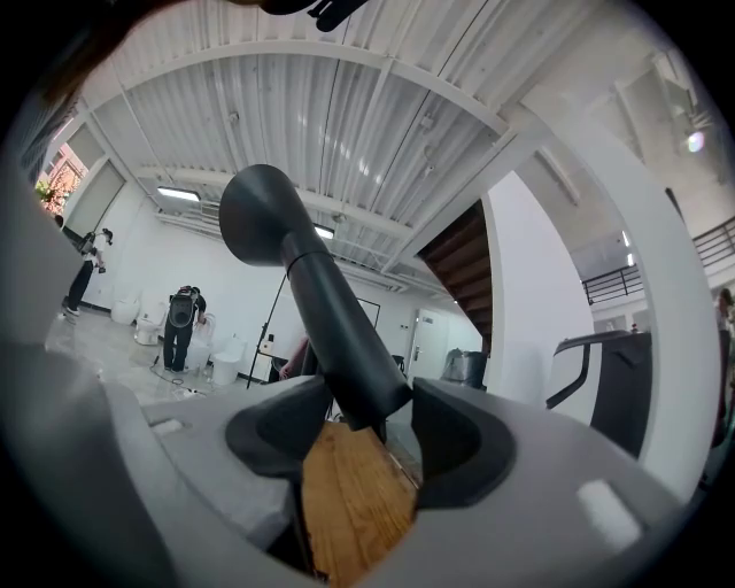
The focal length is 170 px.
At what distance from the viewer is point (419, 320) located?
13.382 feet

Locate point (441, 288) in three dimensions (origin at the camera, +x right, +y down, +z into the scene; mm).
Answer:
(1573, -87, 3589)

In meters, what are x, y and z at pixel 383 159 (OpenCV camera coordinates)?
(0.147, -1.399, 1.544)

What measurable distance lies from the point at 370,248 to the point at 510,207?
226.9 centimetres

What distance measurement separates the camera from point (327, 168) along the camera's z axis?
174.5 cm

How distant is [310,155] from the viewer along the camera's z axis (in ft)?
5.258

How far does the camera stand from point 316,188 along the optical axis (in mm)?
2077

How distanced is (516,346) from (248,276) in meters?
4.138

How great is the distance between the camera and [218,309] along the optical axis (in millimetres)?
2798

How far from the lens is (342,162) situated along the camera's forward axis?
1658mm

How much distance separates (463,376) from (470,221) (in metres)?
1.985

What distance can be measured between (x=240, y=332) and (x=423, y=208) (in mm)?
3773

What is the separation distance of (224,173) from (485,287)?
4.213 metres

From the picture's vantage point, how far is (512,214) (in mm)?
1324

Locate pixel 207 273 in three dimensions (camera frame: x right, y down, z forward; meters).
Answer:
(-3.384, -0.397, 2.841)

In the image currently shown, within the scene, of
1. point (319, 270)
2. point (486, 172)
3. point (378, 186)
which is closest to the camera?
point (319, 270)

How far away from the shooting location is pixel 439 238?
239.7 centimetres

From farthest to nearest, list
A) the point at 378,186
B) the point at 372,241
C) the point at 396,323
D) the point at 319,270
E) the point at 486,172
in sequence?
the point at 396,323 → the point at 372,241 → the point at 378,186 → the point at 486,172 → the point at 319,270

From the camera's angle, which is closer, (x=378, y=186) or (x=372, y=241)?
(x=378, y=186)

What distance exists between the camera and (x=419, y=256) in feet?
8.850

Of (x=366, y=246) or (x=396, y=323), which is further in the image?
(x=396, y=323)

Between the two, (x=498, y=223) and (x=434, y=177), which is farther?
(x=434, y=177)

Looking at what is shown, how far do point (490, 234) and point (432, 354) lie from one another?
3.431 metres
